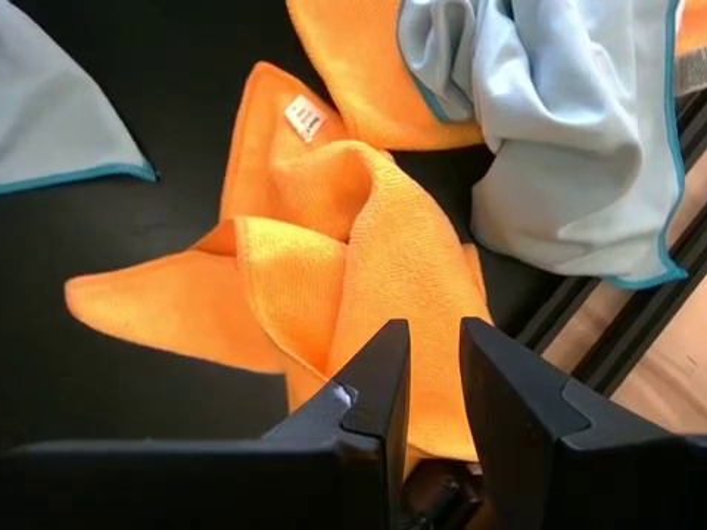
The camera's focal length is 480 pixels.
Within 0.03 metres, is the end effector aimed at the orange microfiber cloth seen at <332, 255>? Write 1 for yes and 0 for no. 0
Relative to the hand, does the blue-grey cloth seen at <551, 68> fall on the left or right? Tell me briefly. For alignment with the blue-grey cloth seen at <551, 68>, the direction of travel is right.
How far is the blue-grey cloth seen at <551, 68> from where the picture was taken (metres)? No need to be exact. Tell me briefly. The camera is separated from the blue-grey cloth seen at <551, 68> by 0.22 metres.
